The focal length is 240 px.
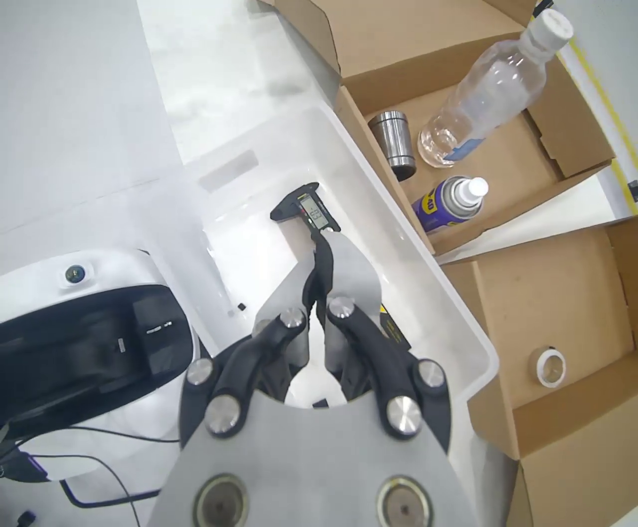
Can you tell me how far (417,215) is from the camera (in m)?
0.257

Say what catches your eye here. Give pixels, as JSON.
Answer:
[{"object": "clear bin", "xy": [402, 223]}]

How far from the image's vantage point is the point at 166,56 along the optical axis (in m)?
0.311

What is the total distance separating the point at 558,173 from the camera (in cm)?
33.8

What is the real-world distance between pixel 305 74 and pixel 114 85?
1307 millimetres

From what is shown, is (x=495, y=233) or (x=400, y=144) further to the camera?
(x=495, y=233)

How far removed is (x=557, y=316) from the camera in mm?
309

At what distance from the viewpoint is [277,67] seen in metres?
0.325

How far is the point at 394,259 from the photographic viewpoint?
0.289 metres

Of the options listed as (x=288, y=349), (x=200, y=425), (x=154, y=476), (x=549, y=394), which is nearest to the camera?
(x=200, y=425)

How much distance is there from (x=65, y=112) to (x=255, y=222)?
57.78 inches

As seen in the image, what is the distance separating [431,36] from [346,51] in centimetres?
11.6

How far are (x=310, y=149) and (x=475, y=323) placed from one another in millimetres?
254

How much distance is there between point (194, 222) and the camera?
0.904ft

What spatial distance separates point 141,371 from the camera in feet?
2.168

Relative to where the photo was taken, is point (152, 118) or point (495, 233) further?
point (152, 118)

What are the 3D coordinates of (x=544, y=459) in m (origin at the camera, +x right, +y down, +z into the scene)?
(0.238, 0.217, 0.220)

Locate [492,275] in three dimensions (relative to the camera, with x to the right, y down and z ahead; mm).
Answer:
(231, 30, 309)
